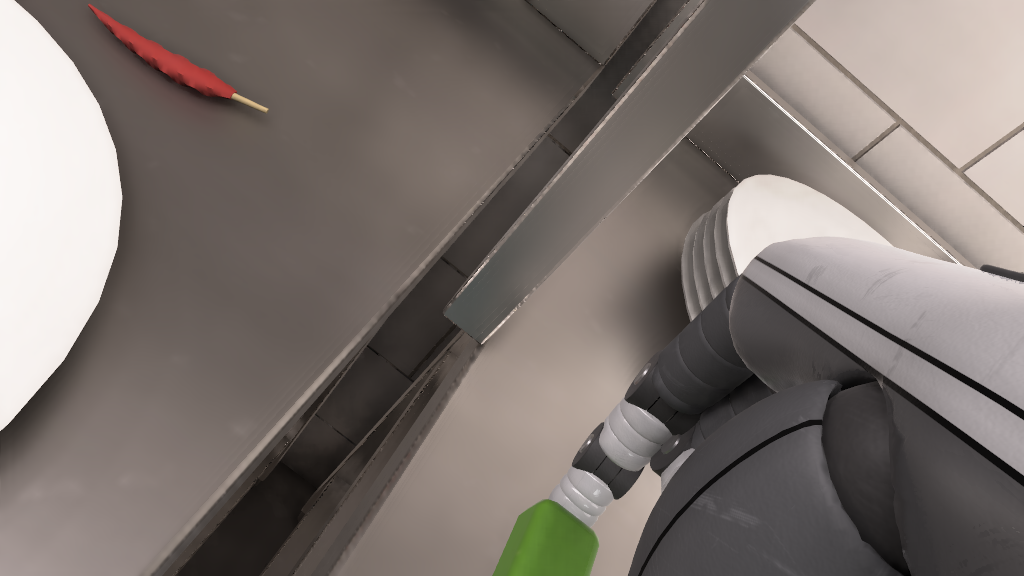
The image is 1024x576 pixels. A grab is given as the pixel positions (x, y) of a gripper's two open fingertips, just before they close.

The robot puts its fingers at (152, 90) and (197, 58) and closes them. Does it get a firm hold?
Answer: Yes

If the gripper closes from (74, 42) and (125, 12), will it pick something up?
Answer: No

